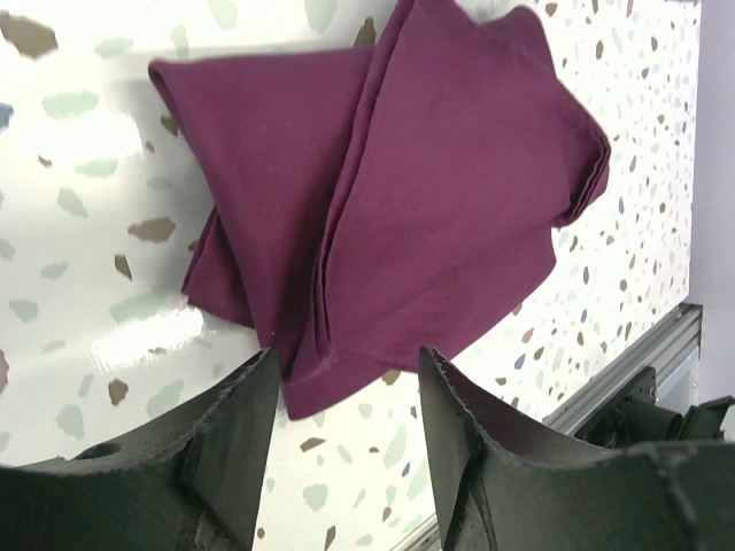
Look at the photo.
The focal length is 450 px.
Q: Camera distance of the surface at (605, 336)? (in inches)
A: 21.1 in
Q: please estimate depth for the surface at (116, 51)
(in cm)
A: 19.5 cm
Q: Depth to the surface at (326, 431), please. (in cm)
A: 29.5 cm
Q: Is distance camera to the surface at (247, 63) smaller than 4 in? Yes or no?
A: no
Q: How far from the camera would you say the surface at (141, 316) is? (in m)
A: 0.216 m
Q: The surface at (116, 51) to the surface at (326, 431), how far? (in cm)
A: 23.9 cm
